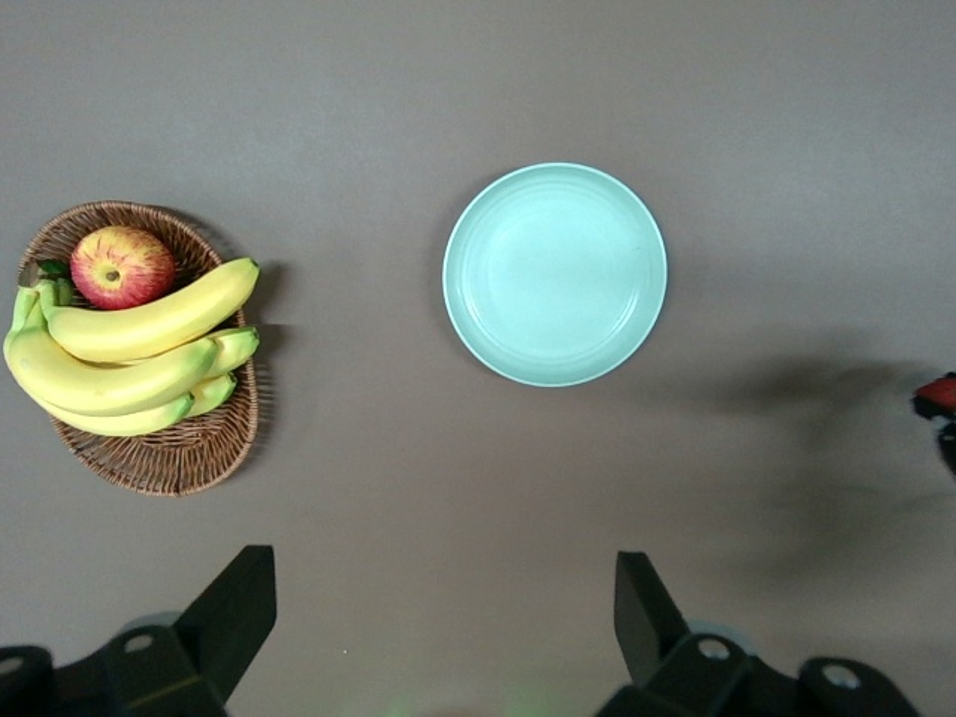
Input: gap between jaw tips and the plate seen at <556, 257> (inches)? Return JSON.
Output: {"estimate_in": 15.9}
